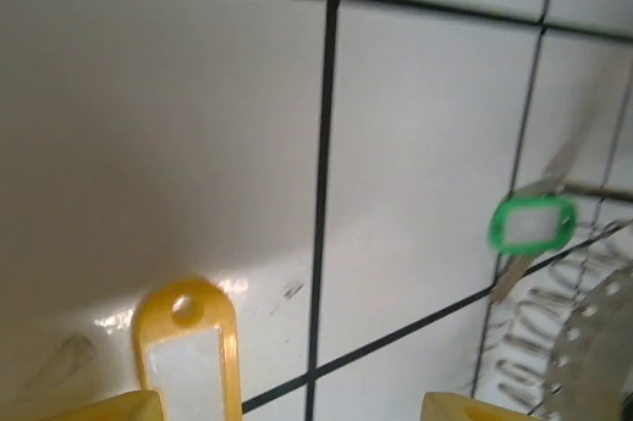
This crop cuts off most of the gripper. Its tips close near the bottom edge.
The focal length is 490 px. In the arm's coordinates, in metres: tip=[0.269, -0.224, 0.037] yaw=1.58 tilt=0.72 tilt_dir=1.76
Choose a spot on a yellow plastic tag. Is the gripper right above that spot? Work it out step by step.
Yellow plastic tag: pixel (187, 361)
Spot straight below the gripper: (215, 354)
Error right in the picture: about -0.007 m
Error up in the picture: about 0.000 m
Picture right, in the arm's axes = (cos(yaw), sin(yaw)) = (cos(1.58), sin(1.58)) = (-0.009, 1.000)
Picture up, in the arm's axes = (-sin(yaw), cos(yaw)) = (-1.000, -0.009)
Move = error right * picture right + error up * picture up = -0.007 * (-0.009, 1.000) + 0.000 * (-1.000, -0.009) = (0.000, -0.007) m
Goal = tip + move = (0.269, -0.224) + (0.000, -0.007) = (0.269, -0.231) m
Length of the move = sqrt(0.000^2 + (-0.007)^2) = 0.007 m
Lined up (within 0.02 m)? 0.007 < 0.02, so yes
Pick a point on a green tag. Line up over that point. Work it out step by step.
Green tag: pixel (532, 221)
Spot straight below the gripper: (215, 354)
Error right in the picture: about 0.152 m
Error up in the picture: about 0.003 m
Picture right, in the arm's axes = (cos(yaw), sin(yaw)) = (cos(1.58), sin(1.58)) = (-0.009, 1.000)
Picture up, in the arm's axes = (-sin(yaw), cos(yaw)) = (-1.000, -0.009)
Move = error right * picture right + error up * picture up = 0.152 * (-0.009, 1.000) + 0.003 * (-1.000, -0.009) = (-0.004, 0.152) m
Goal = tip + move = (0.269, -0.224) + (-0.004, 0.152) = (0.265, -0.072) m
Length of the move = sqrt((-0.004)^2 + 0.152^2) = 0.152 m
Lined up before moving (within 0.02 m)? 0.152 >= 0.02, so no
